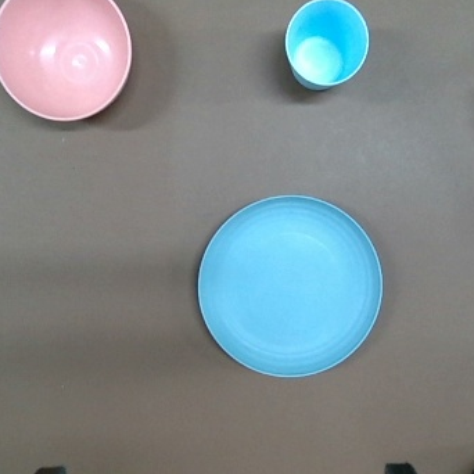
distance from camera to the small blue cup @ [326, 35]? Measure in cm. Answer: Roughly 54.4 cm.
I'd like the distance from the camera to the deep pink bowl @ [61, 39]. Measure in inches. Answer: Roughly 21.5 in.
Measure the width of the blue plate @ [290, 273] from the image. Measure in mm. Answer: Roughly 201 mm.
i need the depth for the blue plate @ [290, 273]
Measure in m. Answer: Roughly 0.597 m.
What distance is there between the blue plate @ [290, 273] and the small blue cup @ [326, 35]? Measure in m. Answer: Roughly 0.251 m.
